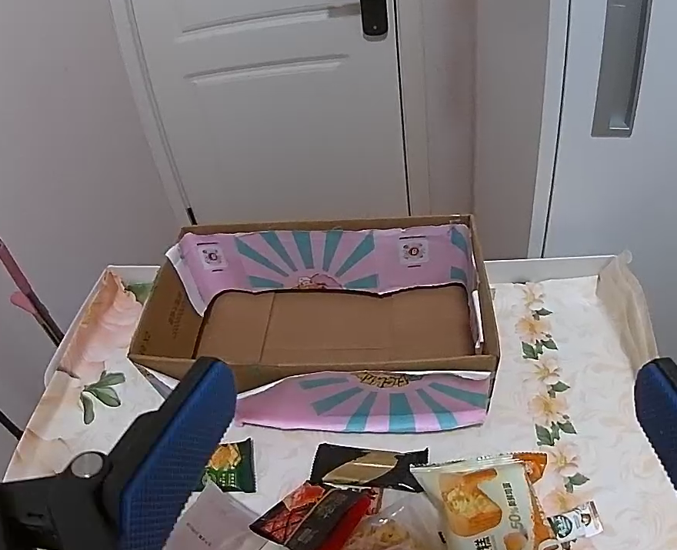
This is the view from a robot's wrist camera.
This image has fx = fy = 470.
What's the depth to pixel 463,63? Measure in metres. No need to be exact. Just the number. 1.09
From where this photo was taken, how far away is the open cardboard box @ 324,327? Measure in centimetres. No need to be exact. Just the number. 50
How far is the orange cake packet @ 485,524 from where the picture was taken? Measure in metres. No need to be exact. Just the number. 0.28
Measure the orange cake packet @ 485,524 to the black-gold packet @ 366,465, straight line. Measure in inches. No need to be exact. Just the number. 5
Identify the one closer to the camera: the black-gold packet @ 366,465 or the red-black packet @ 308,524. red-black packet
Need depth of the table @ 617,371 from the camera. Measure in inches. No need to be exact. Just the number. 16
